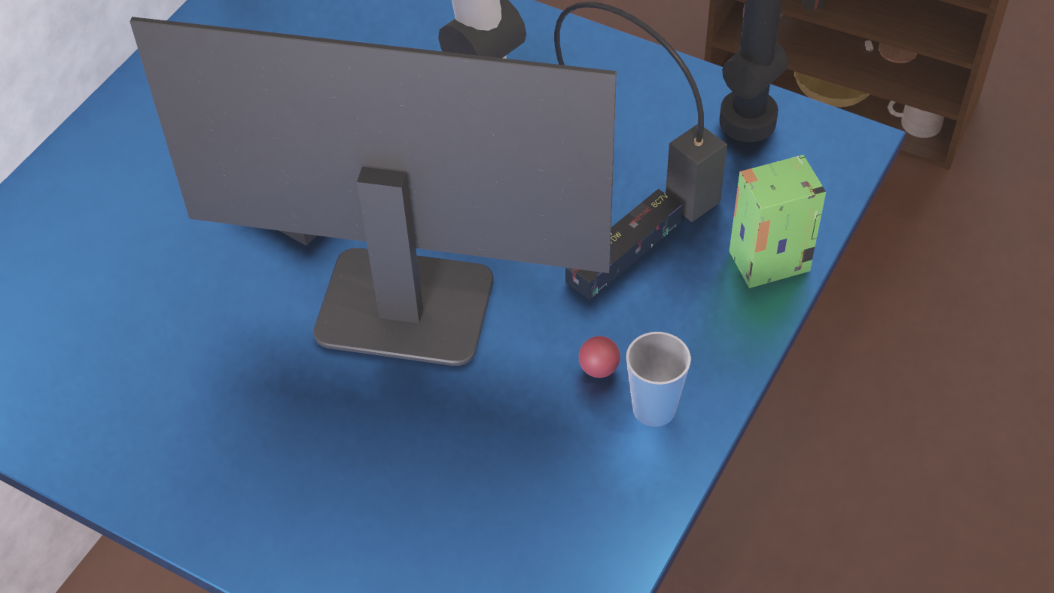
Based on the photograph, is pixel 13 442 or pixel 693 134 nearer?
pixel 13 442

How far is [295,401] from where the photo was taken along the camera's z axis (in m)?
1.955

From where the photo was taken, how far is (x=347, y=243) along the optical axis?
2117 mm

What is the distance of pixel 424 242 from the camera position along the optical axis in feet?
6.301

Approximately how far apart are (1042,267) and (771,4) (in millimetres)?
1419

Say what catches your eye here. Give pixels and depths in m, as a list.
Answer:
- ball [599, 357]: 1.928 m
- monitor [389, 168]: 1.820 m

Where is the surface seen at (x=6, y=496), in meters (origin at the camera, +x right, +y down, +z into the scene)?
(-0.864, 0.332, 2.514)

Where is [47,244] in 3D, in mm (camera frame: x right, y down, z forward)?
(-673, -72, 2127)

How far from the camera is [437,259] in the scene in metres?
2.083

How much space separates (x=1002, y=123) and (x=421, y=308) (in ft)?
6.309

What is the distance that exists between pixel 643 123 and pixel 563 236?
446 mm

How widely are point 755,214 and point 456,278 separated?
0.414 metres

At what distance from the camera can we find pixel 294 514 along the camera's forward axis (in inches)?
72.95

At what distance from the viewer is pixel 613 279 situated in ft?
6.774

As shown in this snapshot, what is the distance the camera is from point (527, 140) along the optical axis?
5.699 feet

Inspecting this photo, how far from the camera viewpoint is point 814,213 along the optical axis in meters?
1.968

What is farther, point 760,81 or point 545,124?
point 760,81

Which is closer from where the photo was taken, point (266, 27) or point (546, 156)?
point (546, 156)
